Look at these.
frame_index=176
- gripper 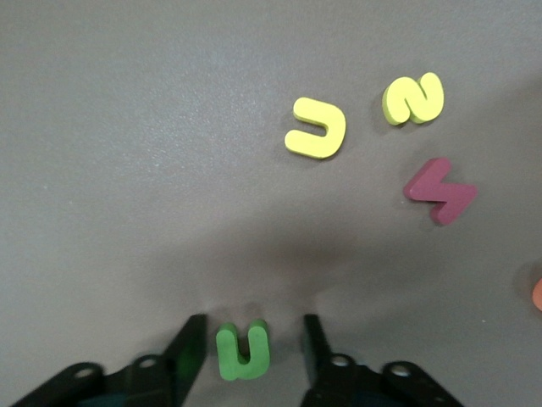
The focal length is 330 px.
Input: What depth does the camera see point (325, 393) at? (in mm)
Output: Around 91 mm.
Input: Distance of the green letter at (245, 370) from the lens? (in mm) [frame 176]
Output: Depth: 149 mm.
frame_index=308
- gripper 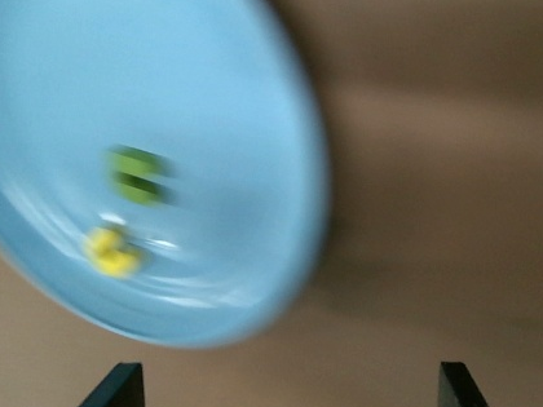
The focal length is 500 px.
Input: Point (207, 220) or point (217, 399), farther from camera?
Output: Point (217, 399), it's more distant.
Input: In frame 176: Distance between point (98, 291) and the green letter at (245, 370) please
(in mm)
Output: Roughly 77 mm.
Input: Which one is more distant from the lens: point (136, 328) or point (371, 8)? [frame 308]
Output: It's point (136, 328).
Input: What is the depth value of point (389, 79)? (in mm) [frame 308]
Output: 166 mm.
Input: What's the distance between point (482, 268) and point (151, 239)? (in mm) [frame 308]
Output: I'd say 151 mm.
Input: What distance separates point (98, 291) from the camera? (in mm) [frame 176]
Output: The depth is 152 mm.
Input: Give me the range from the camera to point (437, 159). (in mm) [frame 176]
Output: Point (437, 159) sits about 142 mm away.
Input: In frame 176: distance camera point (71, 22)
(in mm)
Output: It's roughly 144 mm from the lens.
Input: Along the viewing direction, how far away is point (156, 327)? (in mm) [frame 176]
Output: I'd say 153 mm.
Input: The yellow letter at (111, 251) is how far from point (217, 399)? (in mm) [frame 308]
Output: Estimated: 107 mm.
